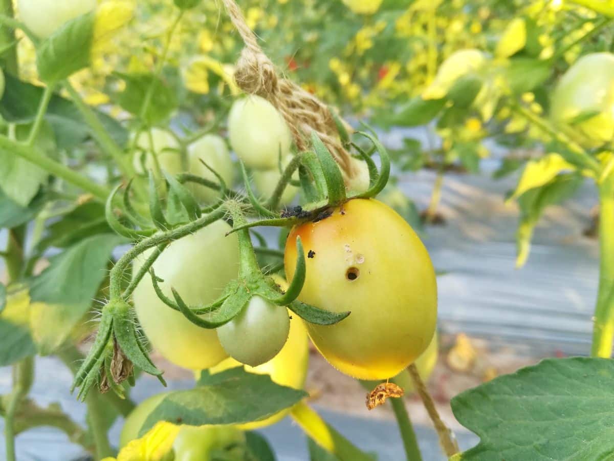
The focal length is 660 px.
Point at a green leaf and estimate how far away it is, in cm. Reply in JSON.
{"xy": [225, 400], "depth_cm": 25.0}
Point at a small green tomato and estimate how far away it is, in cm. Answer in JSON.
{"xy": [255, 332], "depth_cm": 18.0}
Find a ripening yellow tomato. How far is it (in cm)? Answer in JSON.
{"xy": [368, 288], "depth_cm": 19.0}
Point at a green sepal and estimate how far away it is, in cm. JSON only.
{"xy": [95, 349], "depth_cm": 18.4}
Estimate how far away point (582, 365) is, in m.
0.235
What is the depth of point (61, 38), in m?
0.253
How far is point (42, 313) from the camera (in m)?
0.302
